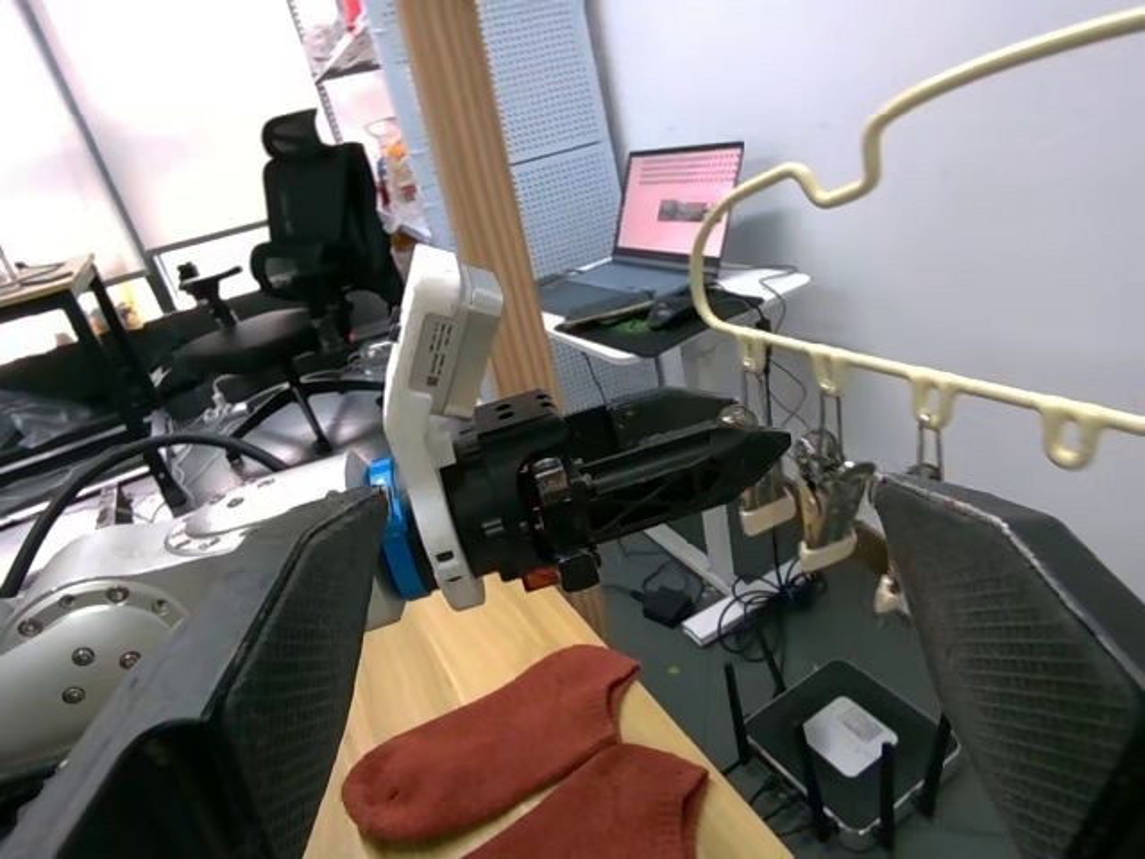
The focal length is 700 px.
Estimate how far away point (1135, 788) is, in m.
0.059
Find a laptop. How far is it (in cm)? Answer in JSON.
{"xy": [673, 187], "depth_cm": 136.2}
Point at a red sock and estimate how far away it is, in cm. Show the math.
Position in the image: (462, 768)
Edges: (356, 823), (634, 676)
Apparent span = √((634 - 356)² + (823 - 676)²) = 314 px
Actual span ≈ 18.4 cm
Distance = focal length × actual span / apparent span = 700 × 18.4 / 314 = 41.0 cm
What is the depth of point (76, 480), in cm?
24.6
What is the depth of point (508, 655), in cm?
48.3
